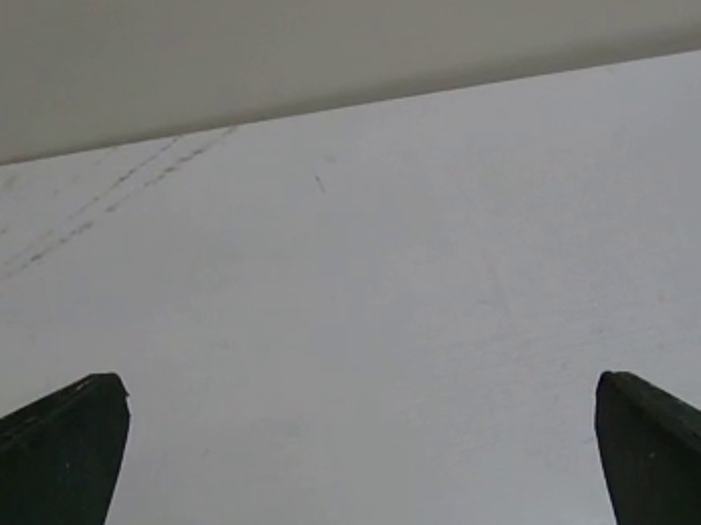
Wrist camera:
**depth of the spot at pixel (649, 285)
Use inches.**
Looks like 18 inches.

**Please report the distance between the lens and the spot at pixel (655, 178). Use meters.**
The depth is 0.50 meters.

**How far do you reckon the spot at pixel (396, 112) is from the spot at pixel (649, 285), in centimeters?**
The distance is about 21 centimeters.

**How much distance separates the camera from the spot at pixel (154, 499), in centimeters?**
I'd say 38 centimeters.

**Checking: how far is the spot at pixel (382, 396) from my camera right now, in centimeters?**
Roughly 41 centimeters.

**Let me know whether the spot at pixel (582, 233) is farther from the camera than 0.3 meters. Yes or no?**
Yes

